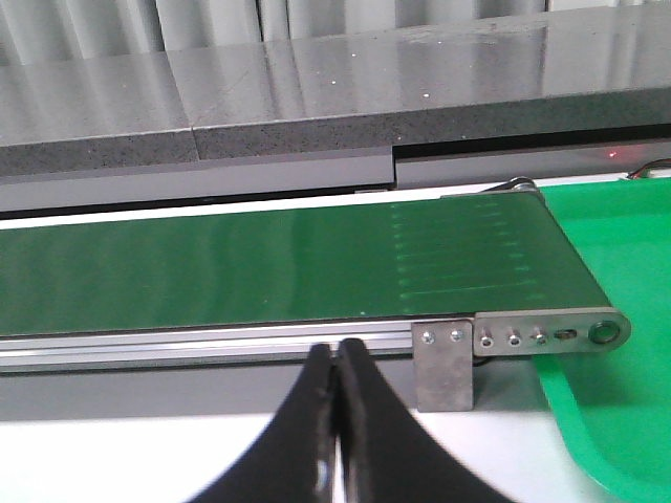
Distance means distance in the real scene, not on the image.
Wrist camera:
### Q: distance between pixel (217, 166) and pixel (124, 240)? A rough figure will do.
Approximately 215 millimetres.

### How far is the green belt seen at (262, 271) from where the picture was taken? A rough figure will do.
Close to 348 millimetres.

